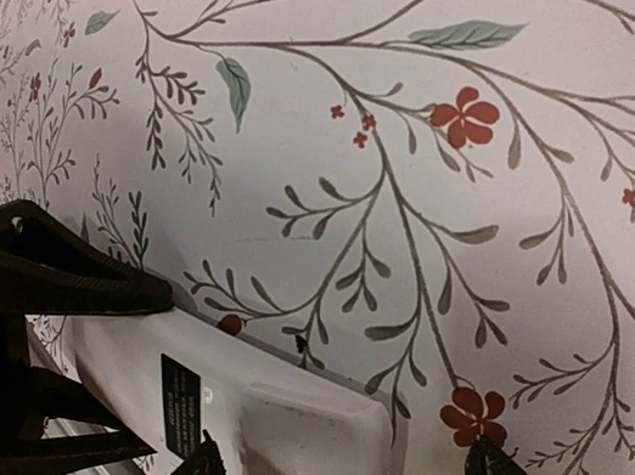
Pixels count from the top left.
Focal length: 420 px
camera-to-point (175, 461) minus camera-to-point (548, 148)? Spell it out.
four centimetres

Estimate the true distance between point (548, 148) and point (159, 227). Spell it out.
thirteen centimetres

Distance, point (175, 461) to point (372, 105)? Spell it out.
twelve centimetres

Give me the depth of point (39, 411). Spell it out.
fourteen centimetres

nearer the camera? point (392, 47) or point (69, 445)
point (392, 47)

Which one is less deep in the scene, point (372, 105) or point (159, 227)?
point (372, 105)

